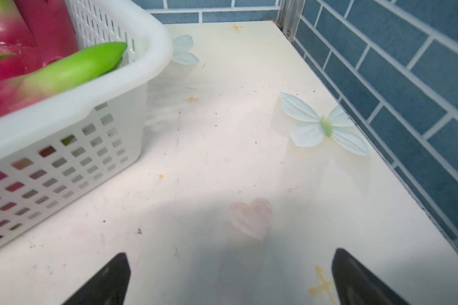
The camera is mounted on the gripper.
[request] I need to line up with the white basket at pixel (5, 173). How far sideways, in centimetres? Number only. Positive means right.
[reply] -10.8
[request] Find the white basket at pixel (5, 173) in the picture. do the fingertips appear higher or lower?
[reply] lower
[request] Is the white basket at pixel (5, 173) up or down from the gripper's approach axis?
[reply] up
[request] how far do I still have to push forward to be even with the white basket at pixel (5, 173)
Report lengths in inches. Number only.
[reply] 0.8
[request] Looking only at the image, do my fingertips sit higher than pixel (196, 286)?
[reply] yes
